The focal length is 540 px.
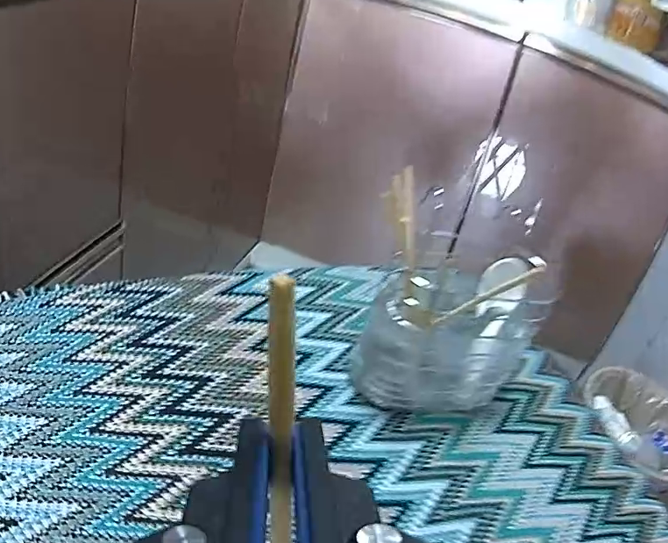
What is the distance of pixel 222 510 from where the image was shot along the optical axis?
0.306 feet

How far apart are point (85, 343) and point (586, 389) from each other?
0.806 m

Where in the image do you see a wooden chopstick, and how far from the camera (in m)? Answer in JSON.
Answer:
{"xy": [280, 367], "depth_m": 0.116}

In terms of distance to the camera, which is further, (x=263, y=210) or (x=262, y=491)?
(x=263, y=210)

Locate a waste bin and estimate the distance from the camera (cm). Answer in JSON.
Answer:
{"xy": [643, 422], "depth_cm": 88.2}

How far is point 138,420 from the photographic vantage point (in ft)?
1.224

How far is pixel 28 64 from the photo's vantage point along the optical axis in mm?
396

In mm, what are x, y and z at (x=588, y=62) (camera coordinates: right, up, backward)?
(516, 416, -933)

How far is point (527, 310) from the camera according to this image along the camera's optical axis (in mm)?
448

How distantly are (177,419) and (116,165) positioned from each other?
0.360m

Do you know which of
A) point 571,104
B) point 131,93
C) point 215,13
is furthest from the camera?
point 571,104

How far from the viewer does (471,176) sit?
1124 millimetres

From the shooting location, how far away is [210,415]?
39.5 cm

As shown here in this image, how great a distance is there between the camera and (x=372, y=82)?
1083mm

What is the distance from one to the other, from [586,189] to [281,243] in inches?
29.15

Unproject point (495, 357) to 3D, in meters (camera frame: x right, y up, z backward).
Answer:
(0.137, -0.071, -0.434)

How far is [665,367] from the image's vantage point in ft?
3.277

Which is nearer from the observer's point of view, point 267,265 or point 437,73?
point 437,73

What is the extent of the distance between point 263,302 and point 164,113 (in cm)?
32.9
